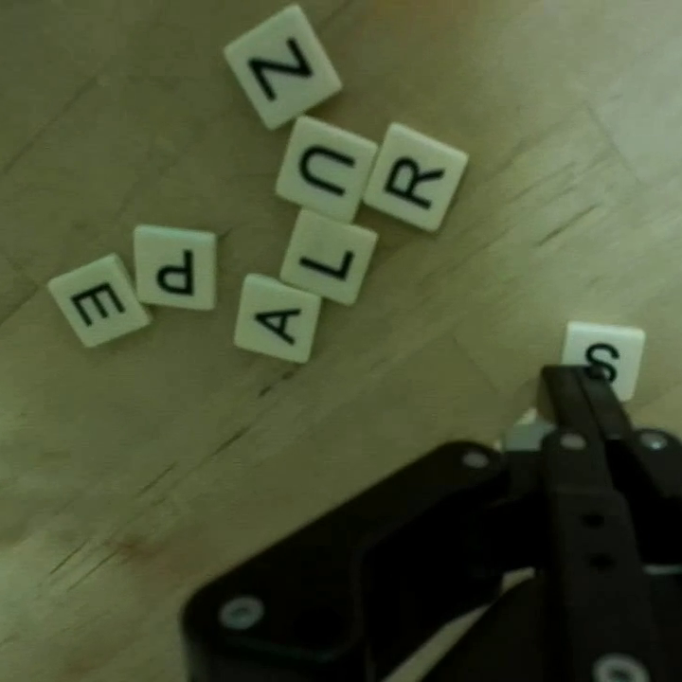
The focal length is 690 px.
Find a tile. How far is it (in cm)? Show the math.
Location: (275, 55)
Edge pixels: (244, 89), (321, 45)
Size in the image = √((321 − 244)² + (89 − 45)²) = 89 px
True size ≈ 1.9 cm
Depth = focal length × true size ÷ size in the image = 690 × 1.9 ÷ 89 = 14.7 cm
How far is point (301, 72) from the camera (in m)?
0.15
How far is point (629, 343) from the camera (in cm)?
17.0
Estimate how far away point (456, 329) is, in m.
0.17
